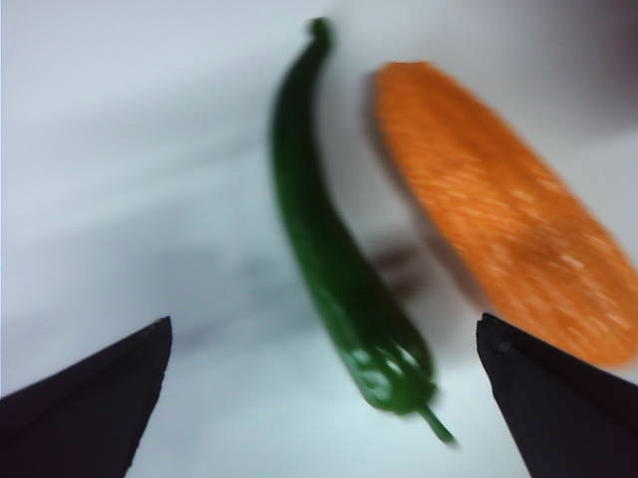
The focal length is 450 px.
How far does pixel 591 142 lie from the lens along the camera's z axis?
21.0 cm

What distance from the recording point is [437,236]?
205mm

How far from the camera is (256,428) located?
0.640 ft

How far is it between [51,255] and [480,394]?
0.648ft

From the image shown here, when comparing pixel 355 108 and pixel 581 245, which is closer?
pixel 581 245

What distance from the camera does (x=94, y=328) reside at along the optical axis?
0.644ft

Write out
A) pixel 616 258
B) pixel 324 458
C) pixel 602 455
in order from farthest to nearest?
pixel 324 458, pixel 616 258, pixel 602 455

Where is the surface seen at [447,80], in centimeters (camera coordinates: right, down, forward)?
(4.6, -6.1, 17.3)

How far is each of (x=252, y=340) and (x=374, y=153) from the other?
3.92 inches

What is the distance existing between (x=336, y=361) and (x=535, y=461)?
104 millimetres

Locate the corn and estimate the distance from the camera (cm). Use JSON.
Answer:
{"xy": [499, 228], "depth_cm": 15.8}

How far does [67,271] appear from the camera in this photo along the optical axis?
0.20m

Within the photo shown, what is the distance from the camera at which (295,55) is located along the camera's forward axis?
210mm

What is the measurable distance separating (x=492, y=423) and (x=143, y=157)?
0.20 meters

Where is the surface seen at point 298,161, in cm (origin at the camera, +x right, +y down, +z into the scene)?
(-1.1, -3.0, 17.5)

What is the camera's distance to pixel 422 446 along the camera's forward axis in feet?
0.66

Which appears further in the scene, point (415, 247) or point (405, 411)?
point (415, 247)

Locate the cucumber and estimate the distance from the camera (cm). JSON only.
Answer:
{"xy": [339, 259], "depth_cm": 16.1}

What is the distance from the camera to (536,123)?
20.8 cm
